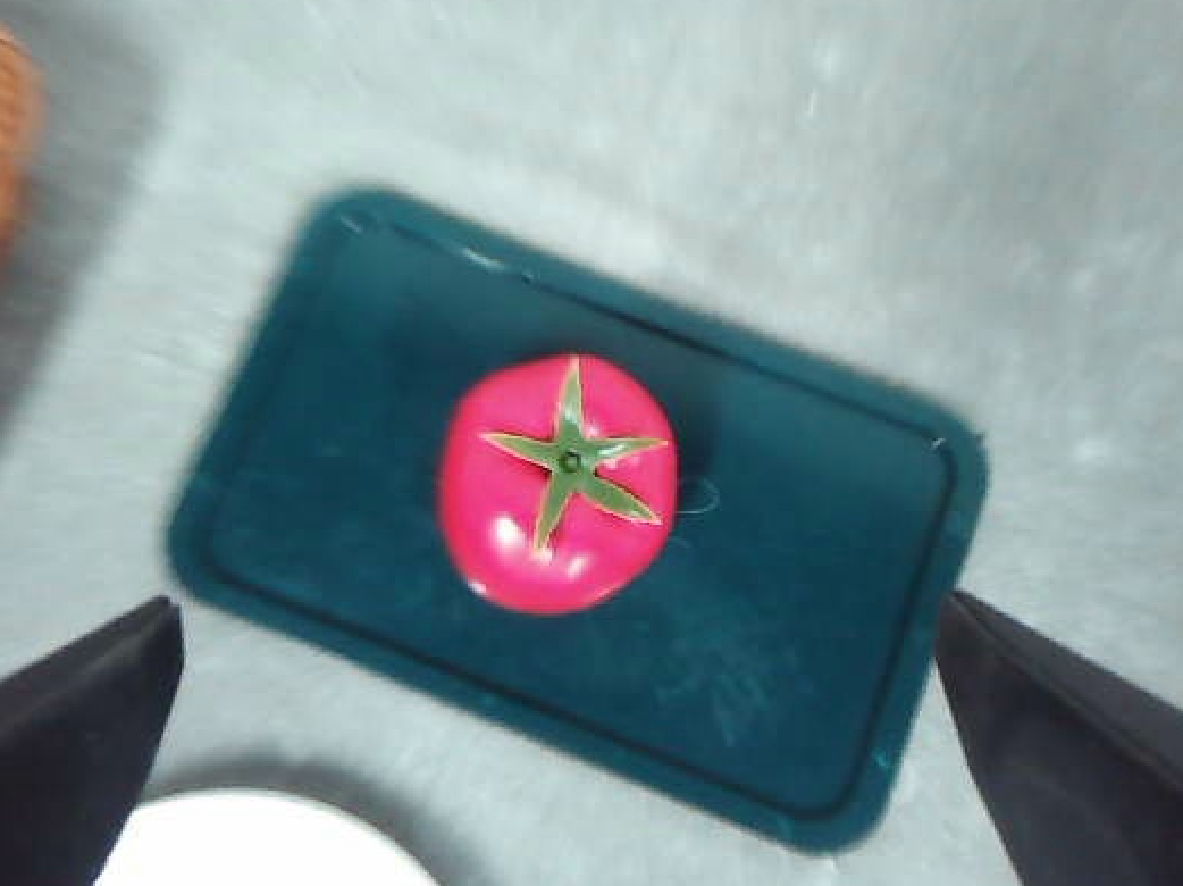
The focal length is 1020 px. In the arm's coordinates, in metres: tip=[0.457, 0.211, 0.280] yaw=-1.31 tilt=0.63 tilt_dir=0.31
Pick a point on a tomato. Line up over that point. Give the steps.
Tomato: at (557, 469)
Where the gripper would land: (579, 643)
Offset right in the image ≈ -0.006 m
Offset up in the image ≈ 0.049 m
Image right, in the arm's axes = (cos(yaw), sin(yaw)) = (cos(-1.31), sin(-1.31)) = (0.258, -0.966)
Image up, in the arm's axes = (-sin(yaw), cos(yaw)) = (0.966, 0.258)
Move = offset right × image right + offset up × image up = -0.006 × (0.258, -0.966) + 0.049 × (0.966, 0.258) = (0.046, 0.018) m
New position = tip + move = (0.457, 0.211) + (0.046, 0.018) = (0.503, 0.229) m
Distance to move = √(0.046² + 0.018²) = 0.049 m
Lined up already (within 0.02 m)? 0.049 ≥ 0.02, so no
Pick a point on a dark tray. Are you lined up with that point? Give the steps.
Dark tray: at (750, 680)
Where the gripper would land: (579, 643)
Offset right in the image ≈ 0.059 m
Offset up in the image ≈ -0.012 m
Image right, in the arm's axes = (cos(yaw), sin(yaw)) = (cos(-1.31), sin(-1.31)) = (0.258, -0.966)
Image up, in the arm's axes = (-sin(yaw), cos(yaw)) = (0.966, 0.258)
Move = offset right × image right + offset up × image up = 0.059 × (0.258, -0.966) + (-0.012) × (0.966, 0.258) = (0.004, -0.060) m
New position = tip + move = (0.457, 0.211) + (0.004, -0.060) = (0.461, 0.151) m
Distance to move = √(0.004² + (-0.060)²) = 0.060 m
Lined up (within 0.02 m)? 0.060 ≥ 0.02, so no
